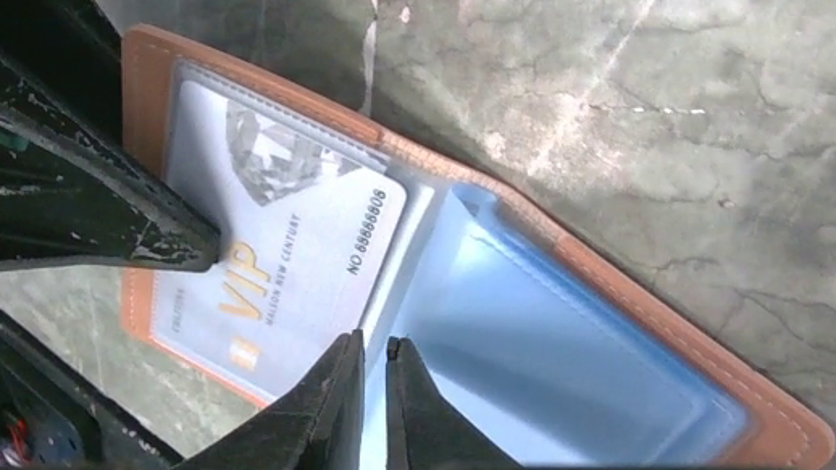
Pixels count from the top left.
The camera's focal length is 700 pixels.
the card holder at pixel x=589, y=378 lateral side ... Right.
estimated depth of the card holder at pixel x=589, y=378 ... 13.7 cm.
